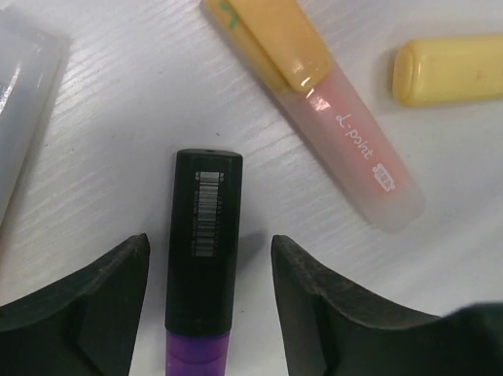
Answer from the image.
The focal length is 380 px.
Project the fingertip-to-yellow highlighter at (460,68) vector onto the approach axis: how long is it? Roughly is fine. approx. 4 centimetres
The gripper needs to line up with the yellow highlighter at (460,68); what side-to-side move does that take? Roughly is fine. right by 9 centimetres
In 3D, how far are the fingertips from the pale pink pen at (248,0)? Roughly is fine. approx. 9 centimetres
